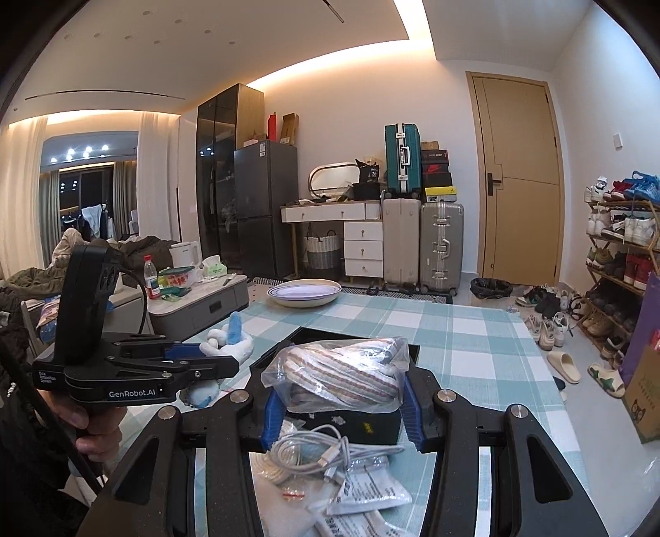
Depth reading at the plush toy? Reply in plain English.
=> The depth is 0.21 meters.
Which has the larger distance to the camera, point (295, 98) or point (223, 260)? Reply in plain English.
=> That would be point (223, 260).
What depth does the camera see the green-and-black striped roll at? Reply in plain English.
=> I can't answer that: there isn't a green-and-black striped roll in the photo.
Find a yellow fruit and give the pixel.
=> I don't see a yellow fruit.
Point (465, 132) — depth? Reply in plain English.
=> The camera is 1.85 meters from point (465, 132).
